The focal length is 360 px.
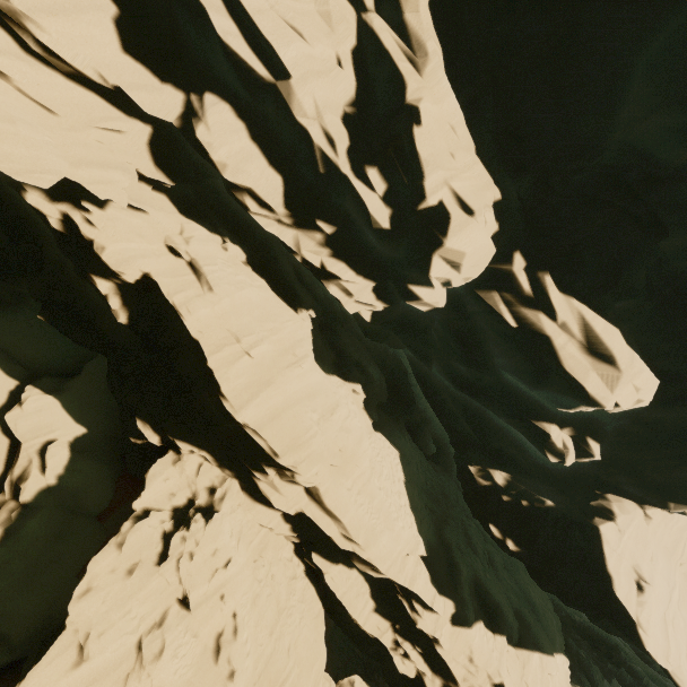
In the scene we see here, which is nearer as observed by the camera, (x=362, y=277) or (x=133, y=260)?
(x=133, y=260)

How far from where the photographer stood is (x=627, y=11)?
36.0 feet

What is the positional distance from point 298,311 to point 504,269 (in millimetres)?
7881

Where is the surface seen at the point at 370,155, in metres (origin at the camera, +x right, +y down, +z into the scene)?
(0.72, -5.11, 9.84)

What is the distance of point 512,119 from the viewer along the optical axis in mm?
12858

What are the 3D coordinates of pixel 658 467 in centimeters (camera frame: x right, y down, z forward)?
(1380, 543, 1590)

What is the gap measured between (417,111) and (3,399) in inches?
719

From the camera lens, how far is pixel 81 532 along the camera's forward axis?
12.3m

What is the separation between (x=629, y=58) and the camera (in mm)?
11689

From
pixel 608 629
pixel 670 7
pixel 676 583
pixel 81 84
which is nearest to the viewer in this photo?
pixel 81 84

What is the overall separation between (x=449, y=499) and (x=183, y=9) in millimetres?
23876

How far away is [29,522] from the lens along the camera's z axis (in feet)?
37.9

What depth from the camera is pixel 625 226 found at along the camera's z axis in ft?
40.3

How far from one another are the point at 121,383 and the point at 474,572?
61.0 ft

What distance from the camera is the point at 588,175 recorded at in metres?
13.8

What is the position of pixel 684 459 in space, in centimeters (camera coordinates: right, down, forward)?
(1399, 476, 1489)

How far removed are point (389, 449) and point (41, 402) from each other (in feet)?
51.9

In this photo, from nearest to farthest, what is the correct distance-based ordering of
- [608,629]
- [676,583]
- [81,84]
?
[81,84] → [608,629] → [676,583]

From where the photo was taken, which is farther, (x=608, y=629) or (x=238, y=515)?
(x=608, y=629)

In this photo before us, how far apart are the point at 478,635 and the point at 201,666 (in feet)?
39.7

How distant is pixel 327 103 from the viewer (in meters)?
8.99

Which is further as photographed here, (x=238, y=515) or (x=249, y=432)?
(x=238, y=515)

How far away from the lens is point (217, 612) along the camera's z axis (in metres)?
10.6
